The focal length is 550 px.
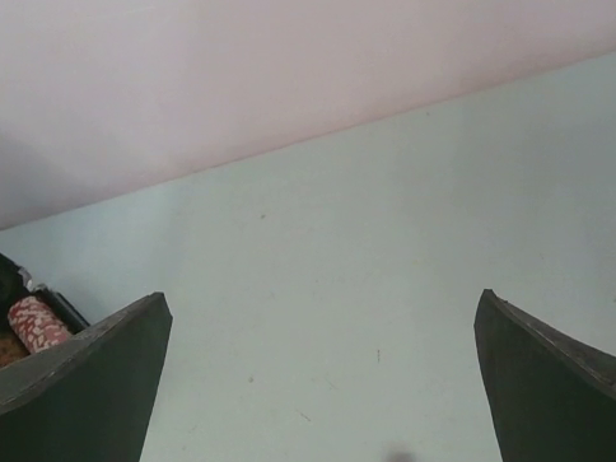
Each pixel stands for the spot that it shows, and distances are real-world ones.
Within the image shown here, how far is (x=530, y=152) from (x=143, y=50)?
34.6cm

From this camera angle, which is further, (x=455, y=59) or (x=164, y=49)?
(x=164, y=49)

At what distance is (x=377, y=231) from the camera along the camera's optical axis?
1.447 ft

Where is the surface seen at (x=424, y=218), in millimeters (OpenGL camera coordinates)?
(91, 10, -424)

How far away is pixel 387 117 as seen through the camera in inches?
20.23

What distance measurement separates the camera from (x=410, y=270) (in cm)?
40.3

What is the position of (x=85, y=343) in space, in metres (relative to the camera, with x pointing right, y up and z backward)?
(-0.042, -0.022, -0.106)

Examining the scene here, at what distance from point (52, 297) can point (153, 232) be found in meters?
0.118

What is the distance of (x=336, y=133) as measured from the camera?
539 millimetres

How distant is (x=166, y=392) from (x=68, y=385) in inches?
15.15

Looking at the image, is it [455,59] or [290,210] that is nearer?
[455,59]

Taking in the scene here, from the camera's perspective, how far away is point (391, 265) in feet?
1.358

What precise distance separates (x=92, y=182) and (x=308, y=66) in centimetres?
33.1

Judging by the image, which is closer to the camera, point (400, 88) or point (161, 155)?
point (400, 88)

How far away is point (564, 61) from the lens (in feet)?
1.460

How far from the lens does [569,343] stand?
105 mm

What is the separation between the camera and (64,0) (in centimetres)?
47.4

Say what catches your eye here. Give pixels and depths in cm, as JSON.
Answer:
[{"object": "white wall", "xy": [289, 31], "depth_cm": 46.4}, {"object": "pale counter", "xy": [545, 171], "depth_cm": 39.4}]
